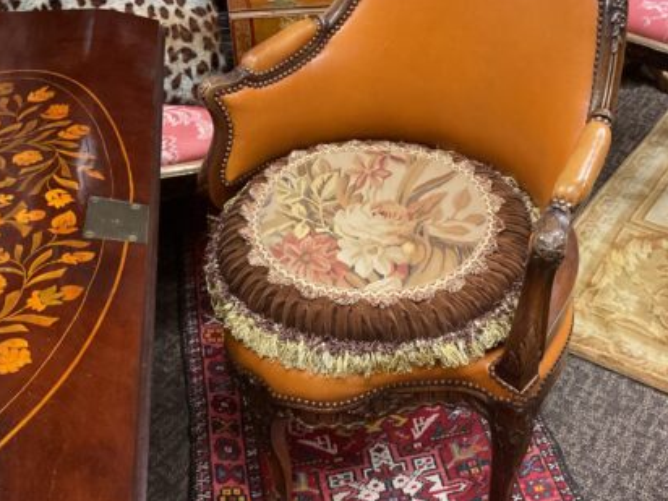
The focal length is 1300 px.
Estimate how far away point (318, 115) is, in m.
2.018
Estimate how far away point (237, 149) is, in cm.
195.8
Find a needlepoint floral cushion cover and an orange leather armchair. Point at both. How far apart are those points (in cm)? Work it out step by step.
Needlepoint floral cushion cover: pixel (370, 258), depth ≈ 181.6 cm
Orange leather armchair: pixel (451, 80), depth ≈ 199.1 cm
Offset in the image plane ≈ 29.3 cm
Depth offset = 199.1 − 181.6 = 17.5 cm
Distance = √(offset in the image plane² + depth offset²) = √(29.3² + 17.5²) = 34.1 cm
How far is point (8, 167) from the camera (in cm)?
172.7
